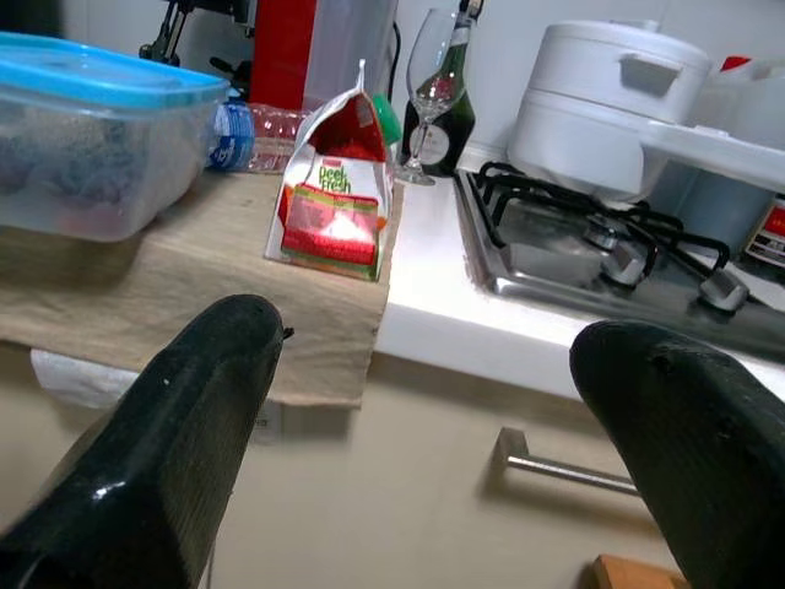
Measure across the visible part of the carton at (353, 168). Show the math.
Physical span ≈ 5.3 cm
Endpoints: (293, 155), (390, 176)
Span in the image = √((390 − 293)² + (176 − 155)²) = 99 px
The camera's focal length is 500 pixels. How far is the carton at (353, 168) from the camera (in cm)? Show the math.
Depth = focal length × physical span / span in the image = 500 × 5.3 / 99 = 26.8 cm
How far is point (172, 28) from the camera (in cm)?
59.7
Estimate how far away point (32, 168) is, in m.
0.24
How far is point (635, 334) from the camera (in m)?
0.09
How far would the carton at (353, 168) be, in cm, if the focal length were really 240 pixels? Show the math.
Depth = focal length × physical span / span in the image = 240 × 5.3 / 99 = 12.8 cm
